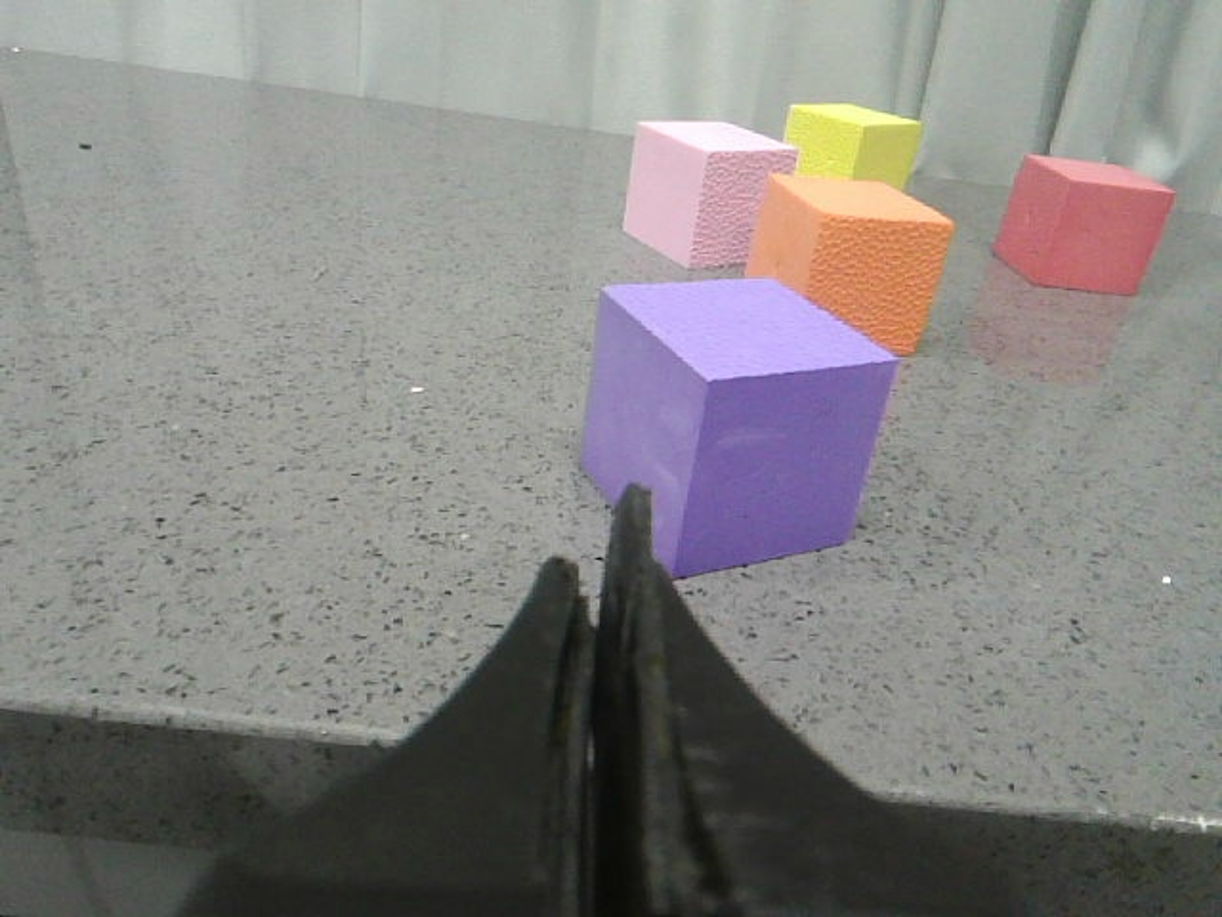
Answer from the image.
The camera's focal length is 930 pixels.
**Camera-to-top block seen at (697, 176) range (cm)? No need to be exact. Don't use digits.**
forty-six centimetres

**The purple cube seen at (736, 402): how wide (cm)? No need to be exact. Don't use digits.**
eight centimetres

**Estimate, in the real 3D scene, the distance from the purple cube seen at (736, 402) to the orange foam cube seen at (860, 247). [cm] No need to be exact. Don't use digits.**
eighteen centimetres

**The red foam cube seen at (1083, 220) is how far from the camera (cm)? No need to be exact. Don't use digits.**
fifty-one centimetres

